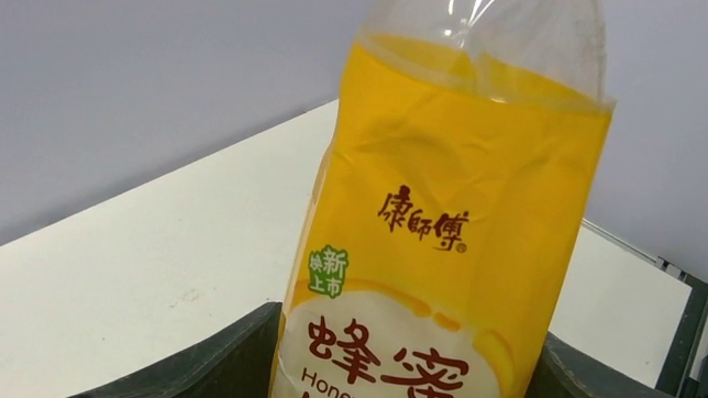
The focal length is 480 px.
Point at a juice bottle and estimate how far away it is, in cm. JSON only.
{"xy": [453, 178], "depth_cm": 7.7}
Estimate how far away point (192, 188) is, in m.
0.675
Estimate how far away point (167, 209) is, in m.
0.639
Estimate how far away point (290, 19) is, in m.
0.728
